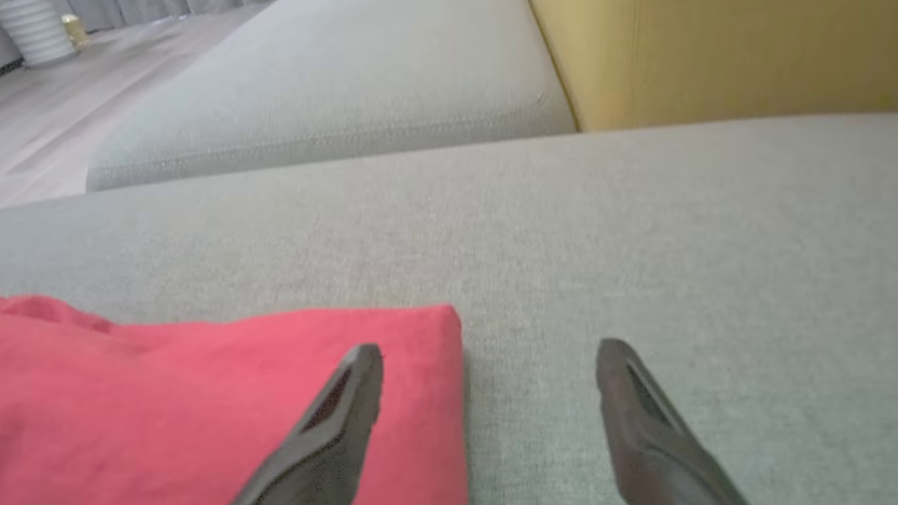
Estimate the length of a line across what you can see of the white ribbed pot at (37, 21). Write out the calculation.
Real size ≈ 27.8 cm
Endpoints: (8, 35), (58, 12)
Size in pixels = √((58 − 8)² + (35 − 12)²) = 55 px
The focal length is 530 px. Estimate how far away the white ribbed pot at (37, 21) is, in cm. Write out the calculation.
Depth = focal length × real size ÷ size in pixels = 530 × 27.8 ÷ 55 = 267.9 cm
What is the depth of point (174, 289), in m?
0.268
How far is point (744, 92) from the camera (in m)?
0.465
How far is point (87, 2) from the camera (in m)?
3.275
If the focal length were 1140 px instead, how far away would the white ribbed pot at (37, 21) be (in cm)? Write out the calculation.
Depth = focal length × real size ÷ size in pixels = 1140 × 27.8 ÷ 55 = 576.2 cm
